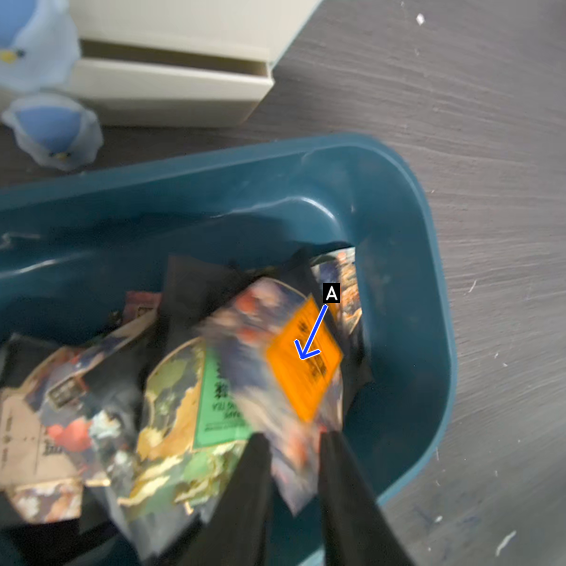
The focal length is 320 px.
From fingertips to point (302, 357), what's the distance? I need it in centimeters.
about 4.7 cm
